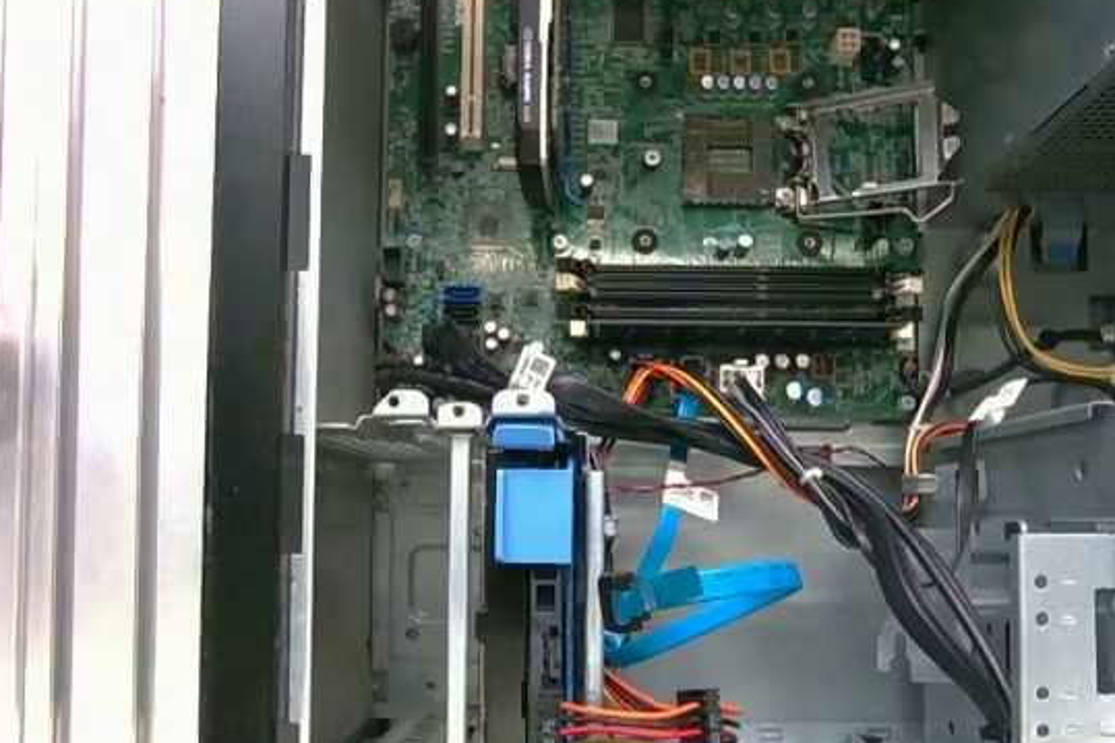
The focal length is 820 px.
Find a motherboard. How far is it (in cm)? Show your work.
Location: (644, 168)
Edge pixels: (385, 181), (923, 200)
Apparent size = √((923 - 385)² + (200 - 181)²) = 538 px
Physical size ≈ 24.0 cm
Depth = focal length · physical size / apparent size = 820 · 24.0 / 538 = 36.6 cm
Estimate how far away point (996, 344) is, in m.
0.379
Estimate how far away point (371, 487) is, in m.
0.375
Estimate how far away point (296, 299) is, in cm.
22.0
